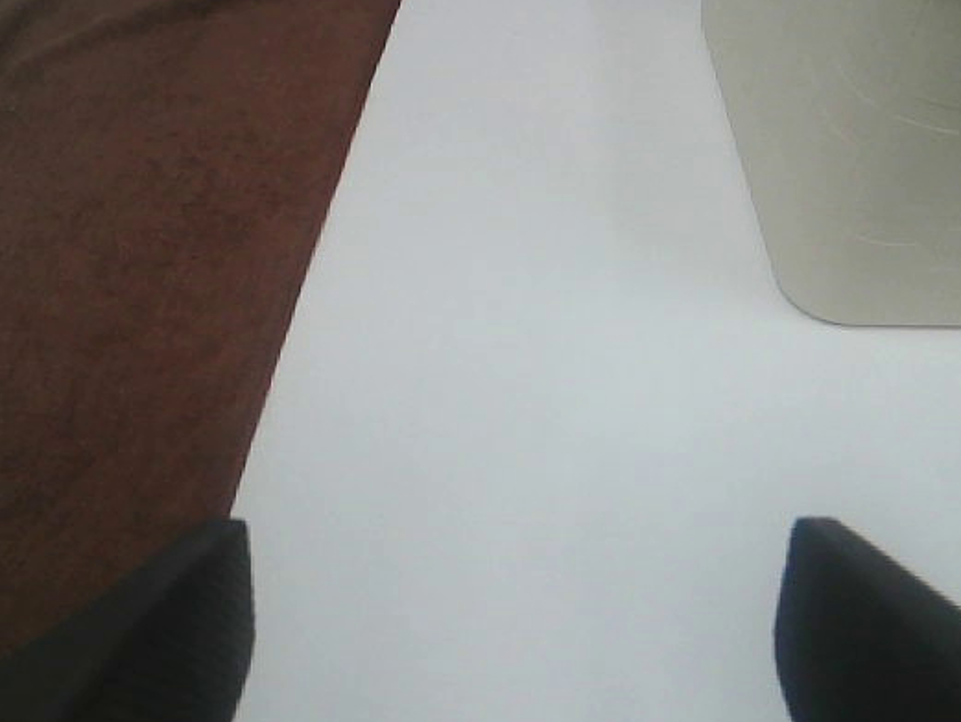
- Estimate the vertical offset, in the gripper frame, from the end-effector axis to the beige bin located at <919, 115>. Answer in a sentence.
- The up/down offset of the beige bin located at <919, 115> from the tool axis, in the gripper's own frame, is 1.0 in up.
- is the beige bin located at <919, 115> more right than the gripper fingers
- Yes.
- how far till the fingertips are even with the beige bin located at <919, 115>
Answer in a sentence.
- Measured along the approach axis, the fingertips are short of the beige bin located at <919, 115> by 10.7 in.
